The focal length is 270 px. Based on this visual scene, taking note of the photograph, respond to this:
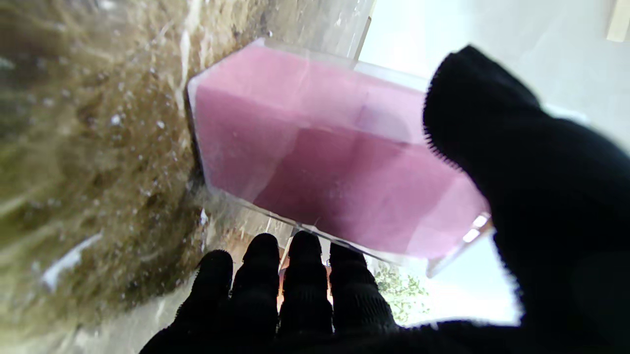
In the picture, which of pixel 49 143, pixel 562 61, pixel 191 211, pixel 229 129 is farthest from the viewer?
pixel 562 61

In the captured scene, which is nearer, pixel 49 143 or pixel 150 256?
pixel 49 143

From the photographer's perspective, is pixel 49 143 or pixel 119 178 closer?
pixel 49 143

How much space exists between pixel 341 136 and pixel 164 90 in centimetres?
5.8

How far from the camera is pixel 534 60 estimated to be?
1.693 ft

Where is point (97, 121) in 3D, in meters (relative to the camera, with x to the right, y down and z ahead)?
(-0.052, -0.014, 0.066)

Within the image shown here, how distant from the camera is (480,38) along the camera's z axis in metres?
0.540

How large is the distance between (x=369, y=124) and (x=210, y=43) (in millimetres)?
66

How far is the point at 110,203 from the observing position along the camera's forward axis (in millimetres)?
79

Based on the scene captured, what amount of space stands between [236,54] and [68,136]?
0.237 feet

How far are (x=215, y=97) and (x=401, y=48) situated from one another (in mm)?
577

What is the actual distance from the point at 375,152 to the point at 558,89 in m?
0.638

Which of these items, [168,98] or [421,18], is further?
[421,18]

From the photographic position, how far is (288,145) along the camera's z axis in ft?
0.318

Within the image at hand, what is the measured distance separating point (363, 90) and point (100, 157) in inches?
3.46

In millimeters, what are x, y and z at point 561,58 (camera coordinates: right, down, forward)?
(490, -226, 506)

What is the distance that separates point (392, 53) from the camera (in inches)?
22.35

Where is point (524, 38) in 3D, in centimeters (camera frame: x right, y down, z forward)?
(43.2, -27.2, 52.4)

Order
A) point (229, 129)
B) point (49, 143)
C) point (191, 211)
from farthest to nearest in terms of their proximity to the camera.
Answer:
point (191, 211) > point (229, 129) > point (49, 143)

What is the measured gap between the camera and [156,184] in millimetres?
96

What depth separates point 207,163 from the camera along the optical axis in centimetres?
11.7

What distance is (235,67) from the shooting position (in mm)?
106

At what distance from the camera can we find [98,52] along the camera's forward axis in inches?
2.40
